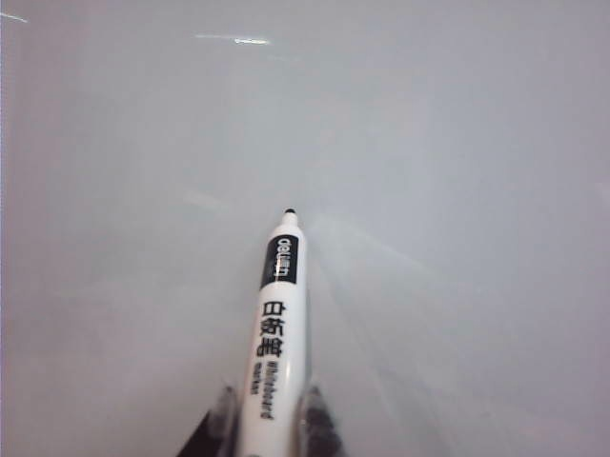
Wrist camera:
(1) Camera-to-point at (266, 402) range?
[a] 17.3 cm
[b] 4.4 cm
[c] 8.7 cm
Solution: [c]
